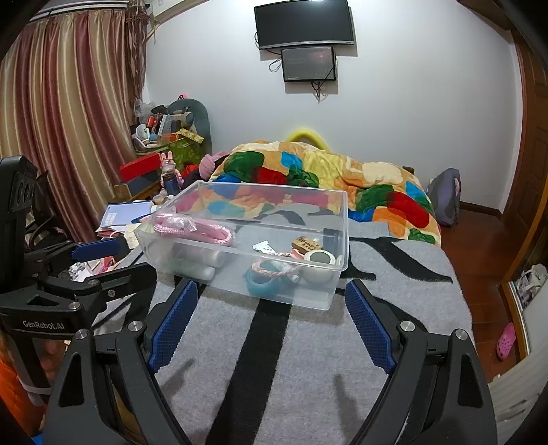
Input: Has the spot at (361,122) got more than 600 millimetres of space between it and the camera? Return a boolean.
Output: True
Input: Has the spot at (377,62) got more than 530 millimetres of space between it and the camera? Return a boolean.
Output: True
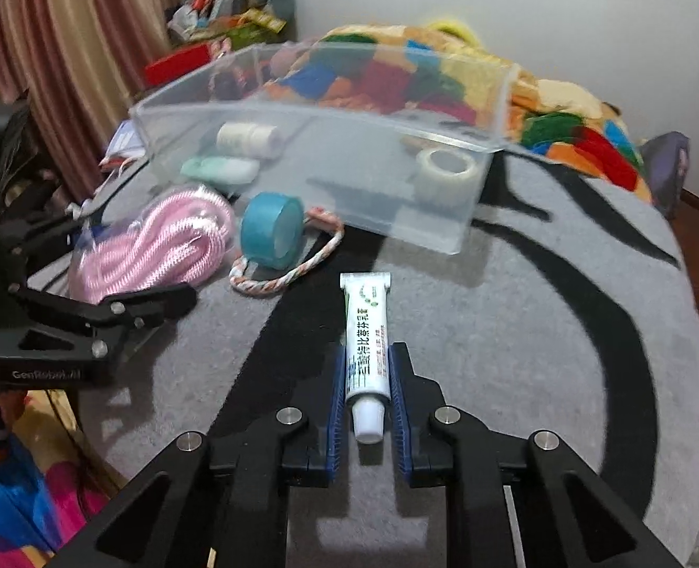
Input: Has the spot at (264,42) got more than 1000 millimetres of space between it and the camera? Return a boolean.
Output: True
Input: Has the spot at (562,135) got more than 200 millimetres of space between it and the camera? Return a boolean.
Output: True
